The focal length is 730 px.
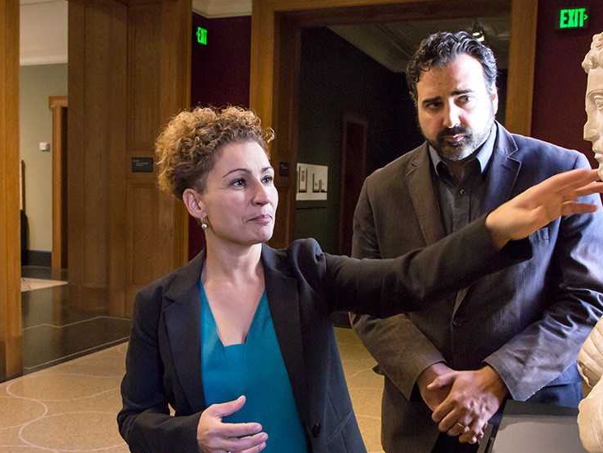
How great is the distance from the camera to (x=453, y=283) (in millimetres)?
1316

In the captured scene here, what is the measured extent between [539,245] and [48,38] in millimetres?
10160

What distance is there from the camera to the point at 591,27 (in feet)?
20.1

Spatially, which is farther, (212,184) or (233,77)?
(233,77)

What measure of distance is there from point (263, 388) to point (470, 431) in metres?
0.51

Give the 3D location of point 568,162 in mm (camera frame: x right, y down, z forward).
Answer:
(642, -151, 1844)

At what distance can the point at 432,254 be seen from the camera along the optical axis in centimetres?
136

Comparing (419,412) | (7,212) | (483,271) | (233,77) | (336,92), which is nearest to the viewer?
(483,271)

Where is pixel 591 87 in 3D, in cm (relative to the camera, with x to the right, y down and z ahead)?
(45, -21, 120)

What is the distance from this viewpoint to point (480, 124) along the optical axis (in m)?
1.80

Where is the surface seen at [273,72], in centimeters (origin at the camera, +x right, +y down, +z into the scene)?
(-27, -143, 689)

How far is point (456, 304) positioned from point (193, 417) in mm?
750

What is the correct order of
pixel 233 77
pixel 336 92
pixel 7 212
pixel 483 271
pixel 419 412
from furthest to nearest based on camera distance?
pixel 336 92 > pixel 233 77 > pixel 7 212 > pixel 419 412 > pixel 483 271

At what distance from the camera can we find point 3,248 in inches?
184

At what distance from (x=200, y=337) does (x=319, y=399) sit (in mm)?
264

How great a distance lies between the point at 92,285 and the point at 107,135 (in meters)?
1.56

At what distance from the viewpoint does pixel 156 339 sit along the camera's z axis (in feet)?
4.74

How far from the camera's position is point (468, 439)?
5.33ft

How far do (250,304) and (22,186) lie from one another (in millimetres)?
10481

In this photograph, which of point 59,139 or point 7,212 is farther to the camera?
point 59,139

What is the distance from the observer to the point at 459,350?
5.70 ft

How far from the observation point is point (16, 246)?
4.79 meters

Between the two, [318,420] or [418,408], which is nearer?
[318,420]
